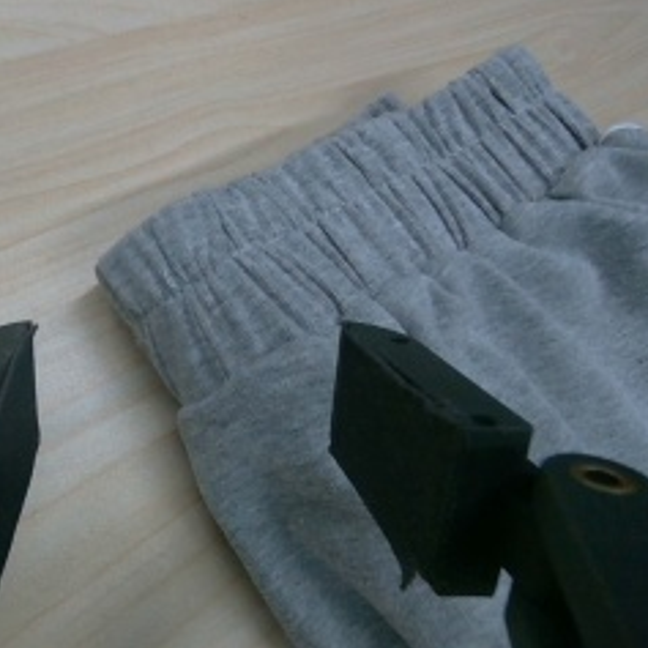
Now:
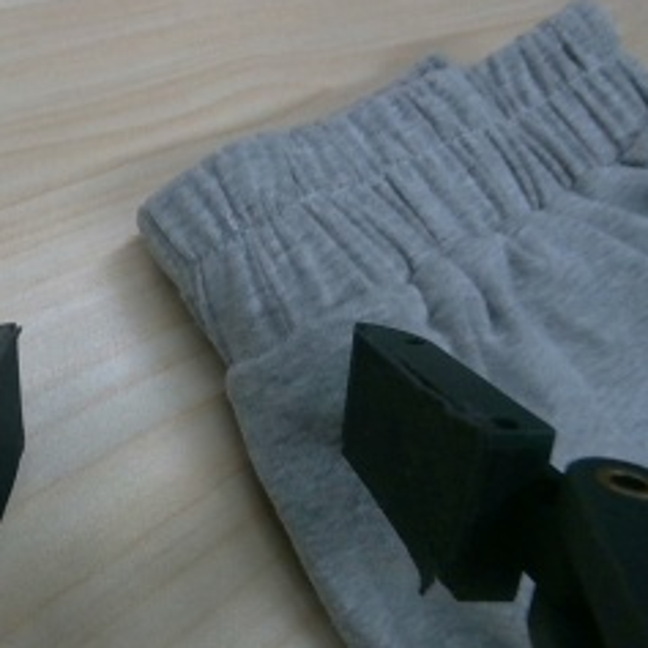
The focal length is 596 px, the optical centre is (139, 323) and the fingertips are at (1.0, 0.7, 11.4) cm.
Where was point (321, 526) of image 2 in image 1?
[266, 538]
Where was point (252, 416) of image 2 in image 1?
[198, 455]
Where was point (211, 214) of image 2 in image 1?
[152, 274]
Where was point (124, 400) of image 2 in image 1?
[96, 434]
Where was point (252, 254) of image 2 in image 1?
[190, 309]
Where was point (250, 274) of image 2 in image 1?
[188, 327]
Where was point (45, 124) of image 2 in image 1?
[20, 176]
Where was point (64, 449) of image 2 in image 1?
[42, 481]
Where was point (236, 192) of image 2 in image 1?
[172, 252]
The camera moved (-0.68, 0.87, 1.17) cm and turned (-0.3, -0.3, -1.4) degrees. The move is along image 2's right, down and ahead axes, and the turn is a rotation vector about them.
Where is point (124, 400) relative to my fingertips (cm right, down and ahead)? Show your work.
Same point in image 1: (96, 434)
Lens distortion: small
With the camera's turn undone = (96, 434) rotated by (0.3, 0.3, 1.4) degrees = (97, 430)
Shift in y = 430 - 400 = 30 px
Pixels from centre = 430 - 323 = 107 px
Depth = (focal length × move down - pixels from centre × move ahead) / shift = (596 × 0.87 - 107 × 1.17) / 30 = (518.52 - 125.19) / 30 = 393.33 / 30 = 13.1 cm
Right of the camera = (x - centre x) × depth / focal length = (124 - 139) × 13.1 / 596 = -0.3 cm
Down from the camera = (y - centre y) × depth / focal length = (400 - 323) × 13.1 / 596 = 1.7 cm
From the fingertips = (right, down, depth) - fingertips = (-0.3, 1.7, 13.1) - (1.0, 0.7, 11.4) = (-1.3, 1.0, 1.7) cm
Between the fingers? maybe
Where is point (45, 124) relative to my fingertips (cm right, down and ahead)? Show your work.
Same point in image 1: (20, 176)
Lens distortion: small
With the camera's turn undone = (20, 176) rotated by (0.3, 0.3, 1.4) degrees = (27, 170)
Shift in y = 170 - 124 = 46 px
Pixels from centre = 170 - 323 = -153 px
Depth = (focal length × move down - pixels from centre × move ahead) / shift = (596 × 0.87 - (-153) × 1.17) / 46 = (518.52 - (-179.01)) / 46 = 697.53 / 46 = 15.2 cm
Right of the camera = (x - centre x) × depth / focal length = (45 - 139) × 15.2 / 596 = -2.4 cm
Down from the camera = (y - centre y) × depth / focal length = (124 - 323) × 15.2 / 596 = -5.1 cm
From the fingertips = (right, down, depth) - fingertips = (-2.4, -5.1, 15.2) - (1.0, 0.7, 11.4) = (-3.4, -5.8, 3.8) cm
Between the fingers? no
